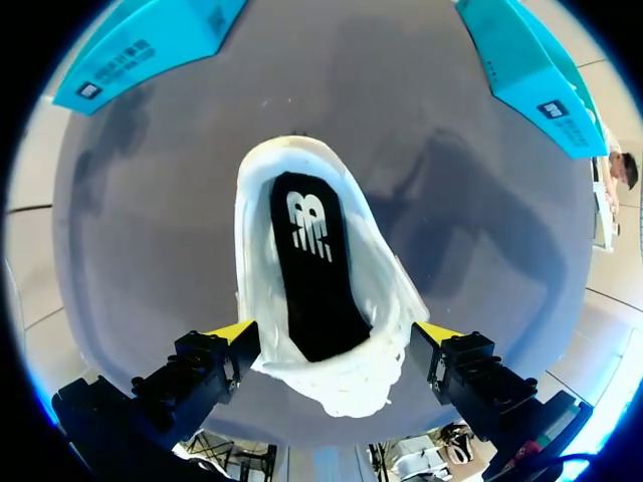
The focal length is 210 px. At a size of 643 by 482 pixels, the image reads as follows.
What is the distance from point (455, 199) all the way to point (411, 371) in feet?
0.78

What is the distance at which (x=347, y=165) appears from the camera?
20.0 cm

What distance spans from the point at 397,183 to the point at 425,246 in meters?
0.08

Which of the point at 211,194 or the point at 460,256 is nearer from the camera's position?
the point at 211,194

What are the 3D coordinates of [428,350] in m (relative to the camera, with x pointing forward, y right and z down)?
(0.079, 0.041, 0.046)

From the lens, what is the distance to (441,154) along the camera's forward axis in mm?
207

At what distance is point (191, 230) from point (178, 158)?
0.290 feet

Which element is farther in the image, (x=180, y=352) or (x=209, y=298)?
(x=209, y=298)

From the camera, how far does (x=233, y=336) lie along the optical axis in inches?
3.29

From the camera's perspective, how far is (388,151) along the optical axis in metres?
0.20

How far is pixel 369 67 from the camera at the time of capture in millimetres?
182

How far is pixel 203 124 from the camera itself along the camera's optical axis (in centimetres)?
17.4

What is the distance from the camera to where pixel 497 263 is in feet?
0.78

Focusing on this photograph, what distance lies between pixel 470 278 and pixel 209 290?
0.32m

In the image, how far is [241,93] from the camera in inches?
6.83

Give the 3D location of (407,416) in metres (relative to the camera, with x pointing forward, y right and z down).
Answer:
(0.269, 0.127, 0.299)

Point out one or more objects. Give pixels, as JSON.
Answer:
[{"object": "black insole", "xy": [312, 272]}]

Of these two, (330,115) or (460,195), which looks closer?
(330,115)
